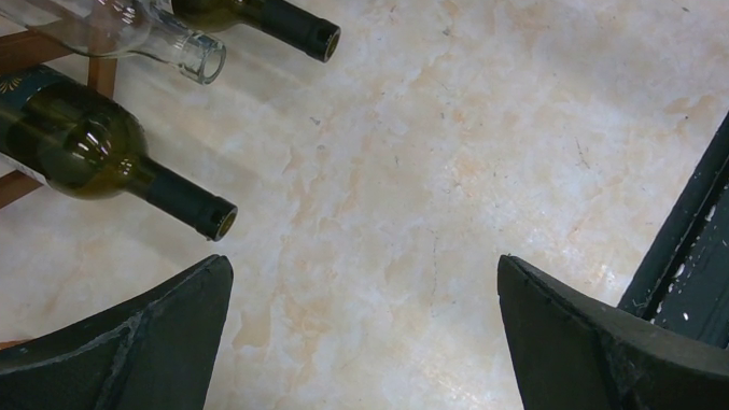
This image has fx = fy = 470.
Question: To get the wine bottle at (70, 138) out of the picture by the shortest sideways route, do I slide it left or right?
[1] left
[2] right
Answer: 1

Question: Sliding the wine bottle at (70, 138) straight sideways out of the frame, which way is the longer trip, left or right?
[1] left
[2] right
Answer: 2

